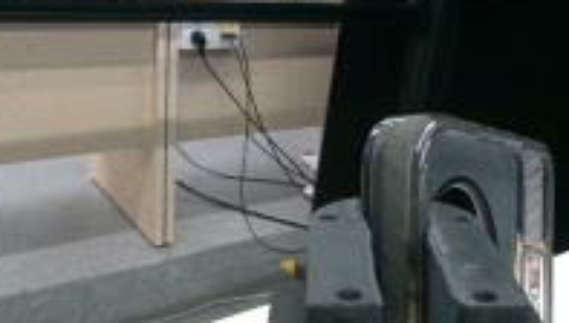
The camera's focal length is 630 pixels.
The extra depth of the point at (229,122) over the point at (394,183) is 1.7 metres.
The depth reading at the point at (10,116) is 1.5 metres.
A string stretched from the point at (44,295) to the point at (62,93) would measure 0.5 metres.
